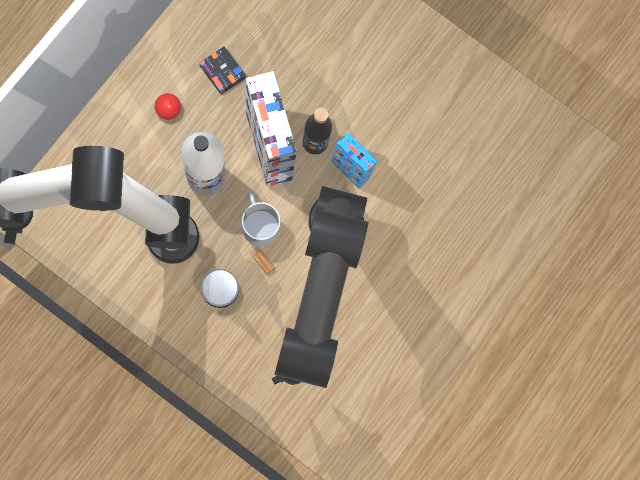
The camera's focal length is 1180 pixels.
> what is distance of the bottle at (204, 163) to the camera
246 cm
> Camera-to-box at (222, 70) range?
273 cm
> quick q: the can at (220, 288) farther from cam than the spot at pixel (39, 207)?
yes
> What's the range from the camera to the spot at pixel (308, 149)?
271 cm
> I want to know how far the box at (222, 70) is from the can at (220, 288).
51 cm
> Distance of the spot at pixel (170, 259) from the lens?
264 cm
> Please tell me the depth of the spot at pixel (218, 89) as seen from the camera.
273 cm
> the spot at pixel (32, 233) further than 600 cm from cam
no
